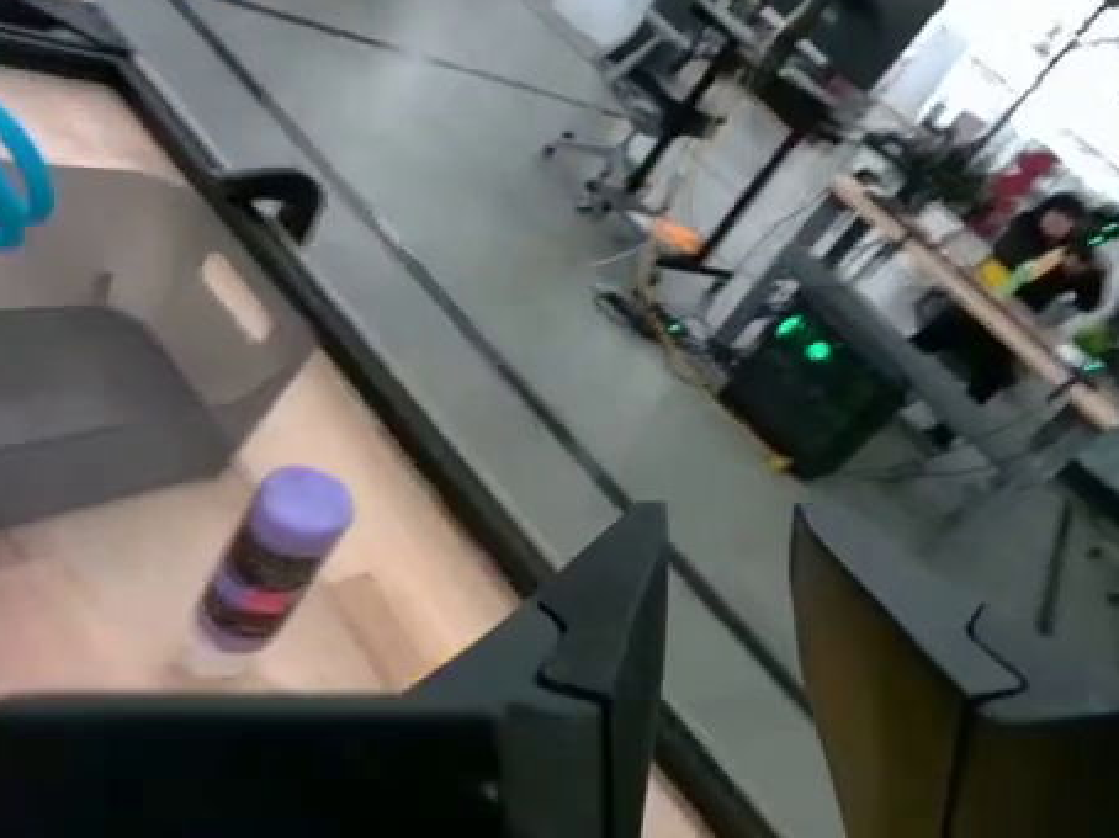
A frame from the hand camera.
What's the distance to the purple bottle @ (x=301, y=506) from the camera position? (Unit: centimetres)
28.1 centimetres or so.
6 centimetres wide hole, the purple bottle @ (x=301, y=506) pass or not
Yes
